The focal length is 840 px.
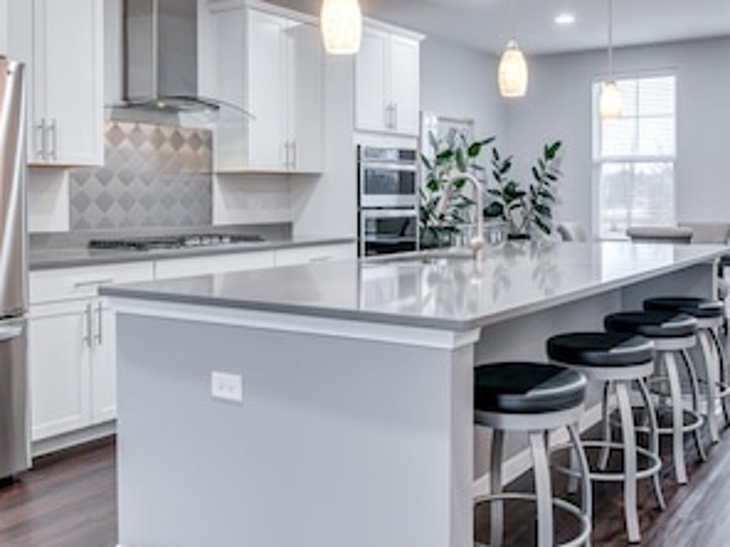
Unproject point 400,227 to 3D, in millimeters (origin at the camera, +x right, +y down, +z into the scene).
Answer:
(271, -343, 6121)

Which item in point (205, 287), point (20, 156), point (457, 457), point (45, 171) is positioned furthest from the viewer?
point (45, 171)

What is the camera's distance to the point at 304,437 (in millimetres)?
2362

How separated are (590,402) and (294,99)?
271 cm

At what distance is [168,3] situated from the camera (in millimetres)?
4735

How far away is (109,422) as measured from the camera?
4399mm

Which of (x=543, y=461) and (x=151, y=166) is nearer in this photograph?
(x=543, y=461)

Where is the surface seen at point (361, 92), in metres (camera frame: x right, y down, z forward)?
(-0.02, -1.26, 5.72)

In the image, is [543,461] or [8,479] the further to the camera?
[8,479]

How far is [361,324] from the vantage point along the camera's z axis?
2197mm

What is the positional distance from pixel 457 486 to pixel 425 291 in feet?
2.03

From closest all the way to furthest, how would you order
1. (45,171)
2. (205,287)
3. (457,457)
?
1. (457,457)
2. (205,287)
3. (45,171)

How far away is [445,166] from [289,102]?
7.45 ft

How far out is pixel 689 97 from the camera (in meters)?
7.84

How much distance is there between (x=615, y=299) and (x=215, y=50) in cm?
289

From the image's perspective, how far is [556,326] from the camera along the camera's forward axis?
149 inches

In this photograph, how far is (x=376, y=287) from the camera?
8.71ft

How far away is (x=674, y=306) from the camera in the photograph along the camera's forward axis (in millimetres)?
4119

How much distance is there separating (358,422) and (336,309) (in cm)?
32

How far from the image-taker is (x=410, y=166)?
6.19m

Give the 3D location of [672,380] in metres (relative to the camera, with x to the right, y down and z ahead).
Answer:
(1.28, 0.44, 3.44)

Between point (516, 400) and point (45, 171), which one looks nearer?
point (516, 400)

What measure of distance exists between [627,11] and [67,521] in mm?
5477
